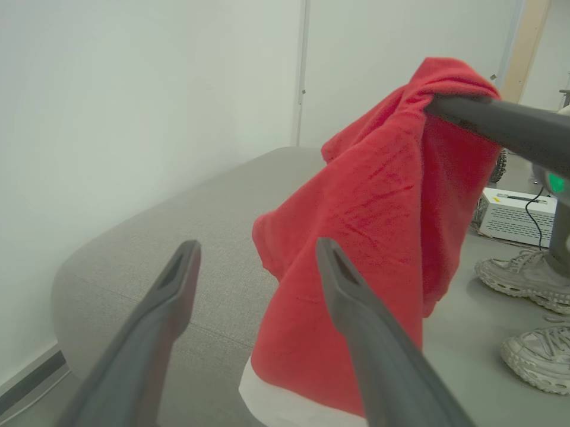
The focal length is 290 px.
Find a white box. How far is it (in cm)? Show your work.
Pixel: (516, 216)
Edge pixels: (508, 240), (519, 192)
Span in the image = sqrt((519 - 508)^2 + (240 - 192)^2) = 49 px
Real span: about 20.0 cm
Distance = focal length * real span / span in the image = 290 * 20.0 / 49 = 118.4 cm
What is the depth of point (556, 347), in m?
0.613
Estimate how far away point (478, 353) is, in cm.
71.7
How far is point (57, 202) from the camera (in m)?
0.596
